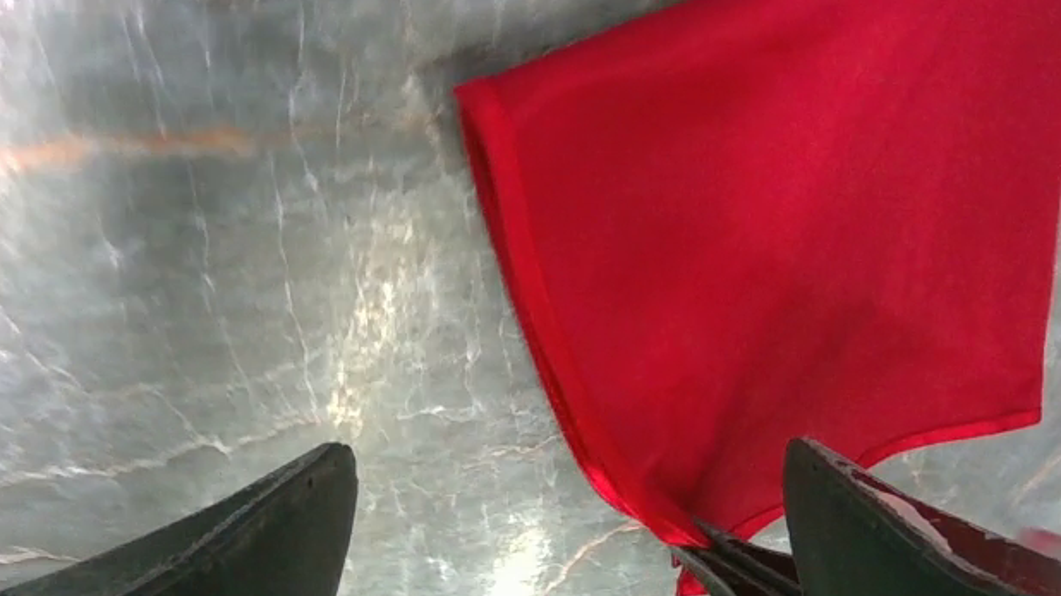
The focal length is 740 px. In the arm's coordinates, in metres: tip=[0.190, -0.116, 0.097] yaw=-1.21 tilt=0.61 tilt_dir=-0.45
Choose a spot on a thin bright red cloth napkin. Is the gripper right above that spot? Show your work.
Thin bright red cloth napkin: pixel (768, 167)
Spot straight below the gripper: (429, 301)
Offset right in the image ≈ 0.119 m
Offset up in the image ≈ 0.028 m
Image right, in the arm's axes = (cos(yaw), sin(yaw)) = (cos(-1.21), sin(-1.21)) = (0.353, -0.936)
Image up, in the arm's axes = (-sin(yaw), cos(yaw)) = (0.936, 0.353)
Move = offset right × image right + offset up × image up = 0.119 × (0.353, -0.936) + 0.028 × (0.936, 0.353) = (0.068, -0.101) m
New position = tip + move = (0.190, -0.116) + (0.068, -0.101) = (0.258, -0.217) m
Length of the move = √(0.068² + (-0.101)²) = 0.122 m
Lined up (within 0.02 m)? 0.122 ≥ 0.02, so no
